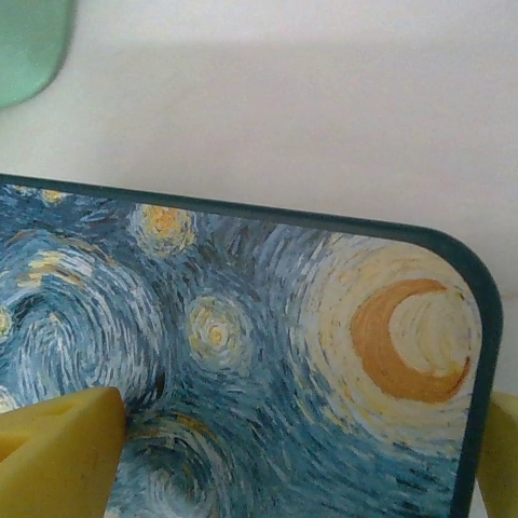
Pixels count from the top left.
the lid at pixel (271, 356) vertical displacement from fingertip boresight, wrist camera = up: 2.2 cm
